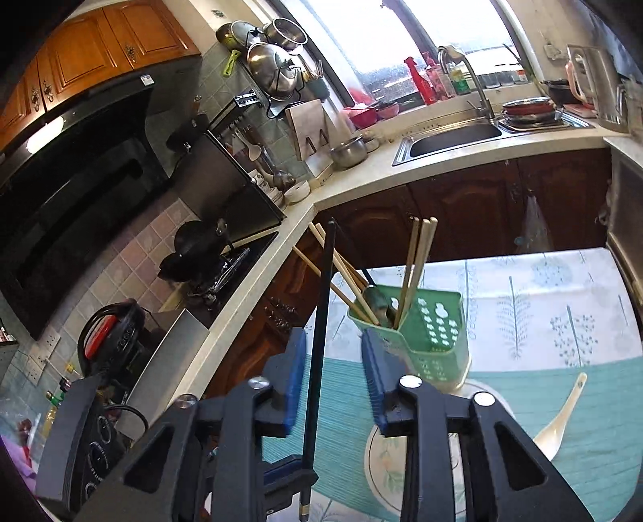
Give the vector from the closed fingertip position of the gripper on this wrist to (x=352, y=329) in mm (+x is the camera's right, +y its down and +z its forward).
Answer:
(38, 66, 331)

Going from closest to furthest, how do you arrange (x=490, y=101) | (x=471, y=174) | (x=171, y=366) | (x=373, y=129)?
1. (x=171, y=366)
2. (x=471, y=174)
3. (x=490, y=101)
4. (x=373, y=129)

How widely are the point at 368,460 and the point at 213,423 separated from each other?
0.290m

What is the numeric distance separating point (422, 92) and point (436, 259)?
82.3 centimetres

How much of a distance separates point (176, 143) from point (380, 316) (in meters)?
1.120

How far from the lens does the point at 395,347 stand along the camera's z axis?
0.263 meters

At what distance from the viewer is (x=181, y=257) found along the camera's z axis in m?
0.693

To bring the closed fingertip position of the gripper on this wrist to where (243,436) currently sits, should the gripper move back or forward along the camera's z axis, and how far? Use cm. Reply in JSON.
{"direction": "back", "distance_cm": 7.4}

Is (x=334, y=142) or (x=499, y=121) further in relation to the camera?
(x=334, y=142)

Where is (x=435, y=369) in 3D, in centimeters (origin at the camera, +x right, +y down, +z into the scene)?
(12.3, 11.1, 25.8)

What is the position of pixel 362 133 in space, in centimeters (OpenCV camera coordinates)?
(15.5, -72.4, 109.9)

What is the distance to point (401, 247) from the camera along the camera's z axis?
0.865 metres

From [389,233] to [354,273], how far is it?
589mm

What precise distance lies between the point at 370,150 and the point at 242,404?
119.6 cm

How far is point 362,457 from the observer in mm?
265

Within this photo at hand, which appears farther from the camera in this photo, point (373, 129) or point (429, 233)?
point (373, 129)

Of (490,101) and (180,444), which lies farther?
(490,101)

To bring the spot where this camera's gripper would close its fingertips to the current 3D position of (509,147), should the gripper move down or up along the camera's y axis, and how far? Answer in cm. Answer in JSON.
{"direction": "up", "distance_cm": 38.9}

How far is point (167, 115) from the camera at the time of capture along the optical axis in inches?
35.61

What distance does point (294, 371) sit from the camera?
0.087 m

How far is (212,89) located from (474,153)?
113.8cm

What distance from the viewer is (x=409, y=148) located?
864 mm

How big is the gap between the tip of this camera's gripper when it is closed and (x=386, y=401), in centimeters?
6.0

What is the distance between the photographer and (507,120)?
23.22 inches

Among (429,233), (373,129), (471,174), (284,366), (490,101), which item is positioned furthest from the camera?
(373,129)

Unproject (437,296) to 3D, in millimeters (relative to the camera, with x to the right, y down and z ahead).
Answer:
(117, 23, 254)

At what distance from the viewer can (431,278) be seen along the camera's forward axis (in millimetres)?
450
